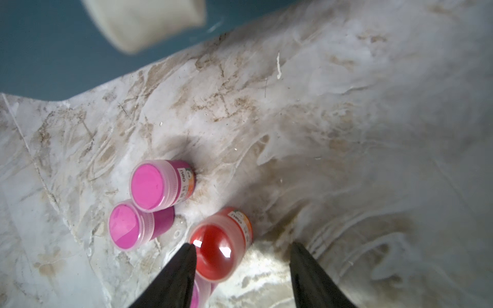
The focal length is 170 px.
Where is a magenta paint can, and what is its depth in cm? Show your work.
Location: (161, 180)
Edge pixels: (160, 160), (164, 208)
Apparent size = √((164 − 160)² + (208 − 160)²) = 48 px
Actual size ≈ 3.1 cm
Depth = focal length × actual size / apparent size = 170 × 3.1 / 48 = 11.0 cm
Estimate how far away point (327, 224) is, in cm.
11.3
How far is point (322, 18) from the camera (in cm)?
11.8
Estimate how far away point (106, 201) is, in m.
0.178
